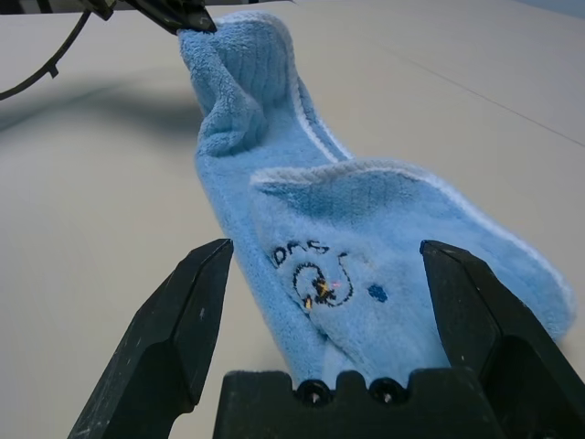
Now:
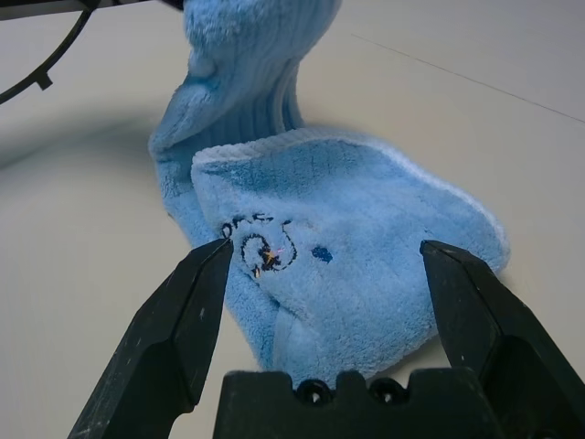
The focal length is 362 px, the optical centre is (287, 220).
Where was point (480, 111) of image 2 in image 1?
[536, 154]
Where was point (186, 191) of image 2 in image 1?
[237, 204]
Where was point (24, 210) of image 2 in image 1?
[76, 202]
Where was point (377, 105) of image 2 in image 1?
[428, 136]
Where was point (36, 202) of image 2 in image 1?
[87, 195]
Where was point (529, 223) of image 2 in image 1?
out of view
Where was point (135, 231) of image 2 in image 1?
[180, 237]
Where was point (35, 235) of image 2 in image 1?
[84, 228]
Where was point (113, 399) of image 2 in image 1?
on the gripper
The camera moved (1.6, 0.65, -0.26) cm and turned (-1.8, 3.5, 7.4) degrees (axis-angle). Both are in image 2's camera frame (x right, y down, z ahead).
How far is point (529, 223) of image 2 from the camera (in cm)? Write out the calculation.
Match in image 1: out of view, so can't triangulate
Estimated depth ≈ 25.3 cm
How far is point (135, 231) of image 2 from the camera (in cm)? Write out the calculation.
Match in image 1: (180, 237)
Lens distortion: small
Without the rotation = (180, 237) rotated by (1.8, -3.5, -7.4) degrees = (158, 241)
Disparity in x = 158 - 135 = 23 px
Pixels from centre = 158 - 287 = -129 px
Depth = (focal length × move right - pixels from centre × move ahead) / disparity = (362 × 1.6 - (-129) × (-0.26)) / 23 = (579.2 - 33.54) / 23 = 545.66 / 23 = 23.7 cm
